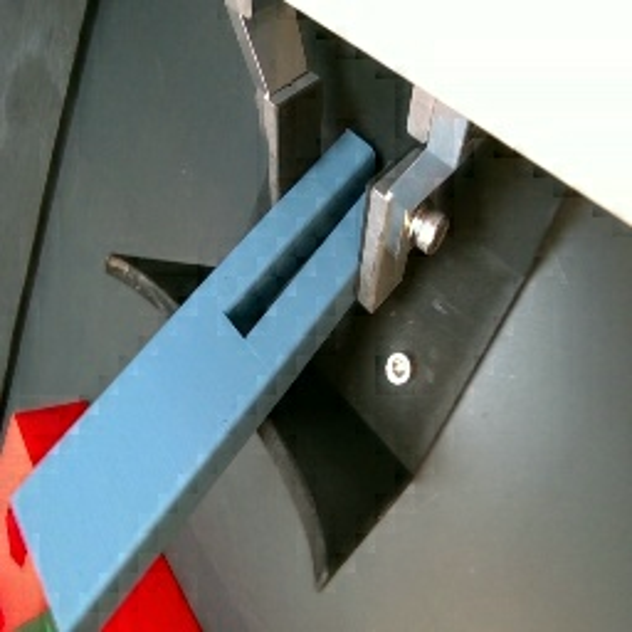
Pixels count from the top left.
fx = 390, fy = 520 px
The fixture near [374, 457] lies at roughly 149 millimeters from the camera.
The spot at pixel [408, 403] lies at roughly 156 millimeters from the camera.
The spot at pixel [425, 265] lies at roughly 152 millimeters from the camera.
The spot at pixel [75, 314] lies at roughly 310 millimeters from the camera.
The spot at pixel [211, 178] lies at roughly 226 millimeters from the camera.
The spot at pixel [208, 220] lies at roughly 227 millimeters from the camera.
